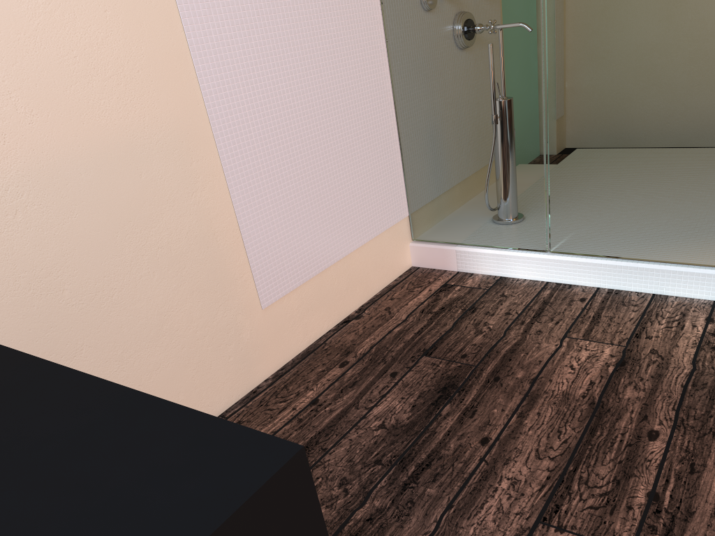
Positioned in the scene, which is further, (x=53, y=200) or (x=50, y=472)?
(x=53, y=200)

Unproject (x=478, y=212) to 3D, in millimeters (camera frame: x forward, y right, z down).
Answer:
(2751, 539, -357)

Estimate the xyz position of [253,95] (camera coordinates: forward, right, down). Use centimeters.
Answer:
(204, -34, -65)

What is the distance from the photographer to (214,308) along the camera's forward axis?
2.02 metres

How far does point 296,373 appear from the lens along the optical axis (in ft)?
7.55

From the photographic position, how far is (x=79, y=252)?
1.60m

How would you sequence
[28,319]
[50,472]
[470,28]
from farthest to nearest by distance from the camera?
1. [470,28]
2. [28,319]
3. [50,472]

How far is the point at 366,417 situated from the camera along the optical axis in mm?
1993

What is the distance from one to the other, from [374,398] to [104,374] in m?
0.85

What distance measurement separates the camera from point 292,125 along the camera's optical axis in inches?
86.9

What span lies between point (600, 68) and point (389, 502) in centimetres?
167

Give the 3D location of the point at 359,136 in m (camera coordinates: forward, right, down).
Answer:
(2.55, 0.01, -0.64)

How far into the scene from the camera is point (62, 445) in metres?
0.70

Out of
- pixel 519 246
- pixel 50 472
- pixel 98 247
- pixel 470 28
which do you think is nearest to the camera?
pixel 50 472

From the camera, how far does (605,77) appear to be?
2.22 meters

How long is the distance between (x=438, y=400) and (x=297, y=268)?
74 centimetres

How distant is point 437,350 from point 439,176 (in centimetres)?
88

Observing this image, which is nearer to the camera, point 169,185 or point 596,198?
point 169,185

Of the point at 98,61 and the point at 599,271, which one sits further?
the point at 599,271

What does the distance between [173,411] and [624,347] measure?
182 cm

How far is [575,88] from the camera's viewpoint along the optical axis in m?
2.29

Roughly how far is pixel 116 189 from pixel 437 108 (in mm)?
1469

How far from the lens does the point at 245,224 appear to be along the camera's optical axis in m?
2.07
